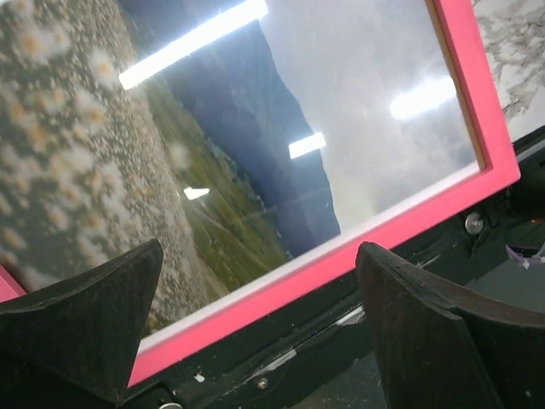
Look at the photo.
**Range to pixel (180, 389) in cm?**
34.6 centimeters

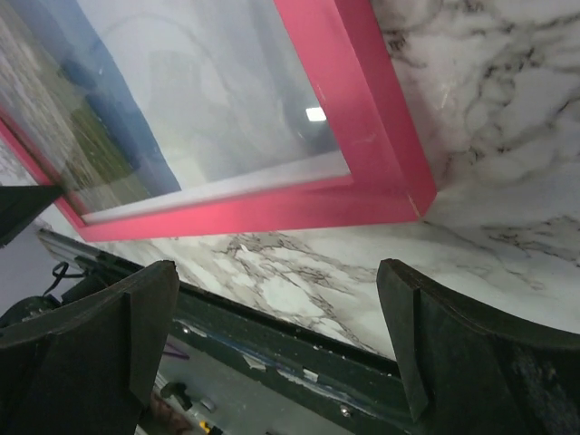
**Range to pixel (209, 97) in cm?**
18.1 centimeters

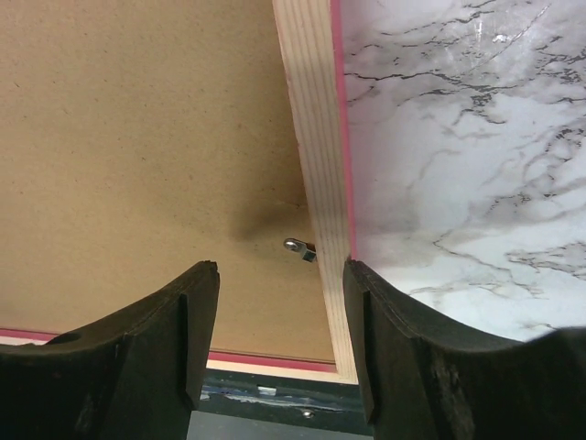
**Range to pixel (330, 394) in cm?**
29.3 centimeters

